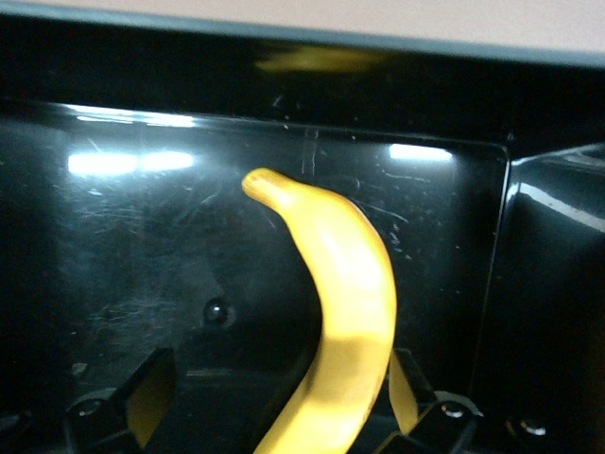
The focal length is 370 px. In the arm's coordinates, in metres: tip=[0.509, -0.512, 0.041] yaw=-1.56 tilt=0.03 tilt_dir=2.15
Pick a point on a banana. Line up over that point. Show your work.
Banana: at (350, 312)
Going straight down, the gripper lands at: (289, 331)
Gap right in the image ≈ 0.031 m
Gap up in the image ≈ 0.024 m
Image right, in the arm's axes = (cos(yaw), sin(yaw)) = (cos(-1.56), sin(-1.56)) = (0.011, -1.000)
Image up, in the arm's axes = (-sin(yaw), cos(yaw)) = (1.000, 0.011)
Move = gap right * image right + gap up * image up = 0.031 * (0.011, -1.000) + 0.024 * (1.000, 0.011) = (0.024, -0.031) m
Goal = tip + move = (0.509, -0.512) + (0.024, -0.031) = (0.533, -0.543) m
Distance to move = sqrt(0.024^2 + (-0.031)^2) = 0.039 m
Lined up before moving (within 0.02 m)? 0.039 >= 0.02, so no
